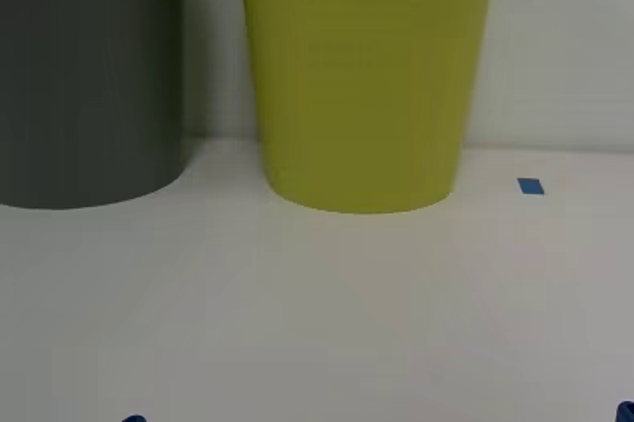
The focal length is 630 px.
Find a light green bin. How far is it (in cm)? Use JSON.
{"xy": [365, 13], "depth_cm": 39.7}
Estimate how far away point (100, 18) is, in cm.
40.4
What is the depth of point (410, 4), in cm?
39.9
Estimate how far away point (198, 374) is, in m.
0.29
